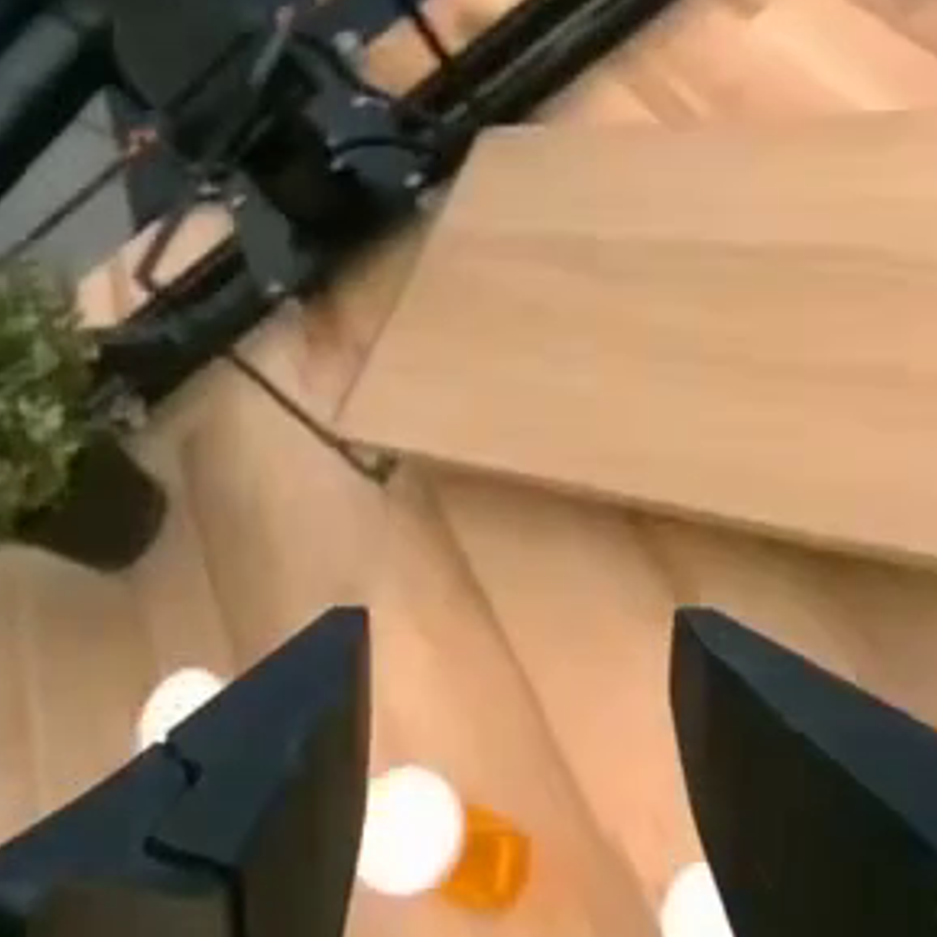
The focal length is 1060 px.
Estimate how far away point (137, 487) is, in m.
0.61
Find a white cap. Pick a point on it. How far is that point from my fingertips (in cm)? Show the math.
Where the fingertips would meet: pixel (532, 643), depth ~ 10.9 cm
White cap: pixel (410, 860), depth ~ 36.9 cm
Forward = object depth - fingertip depth = 36.9 - 10.9 = 26.0 cm
Right of the fingertips ~ -1.8 cm
Down from the fingertips ~ 12.1 cm
Distance = sqrt(forward**2 + right**2 + down**2) = sqrt(26.0**2 + (-1.8)**2 + 12.1**2) = 28.7 cm
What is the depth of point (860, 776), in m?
0.07
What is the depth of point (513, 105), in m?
0.63
